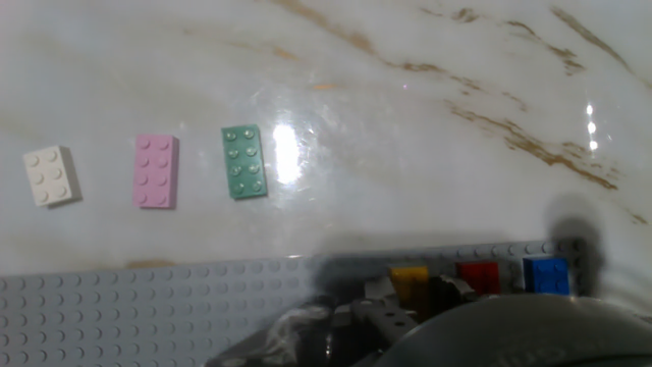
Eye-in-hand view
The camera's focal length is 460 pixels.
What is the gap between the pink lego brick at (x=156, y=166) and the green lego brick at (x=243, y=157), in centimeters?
Roughly 2 centimetres
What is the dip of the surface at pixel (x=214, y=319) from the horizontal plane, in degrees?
Roughly 1°
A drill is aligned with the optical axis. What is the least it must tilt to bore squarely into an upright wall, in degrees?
Roughly 86°
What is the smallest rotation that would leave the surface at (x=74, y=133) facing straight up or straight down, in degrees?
Roughly 0°
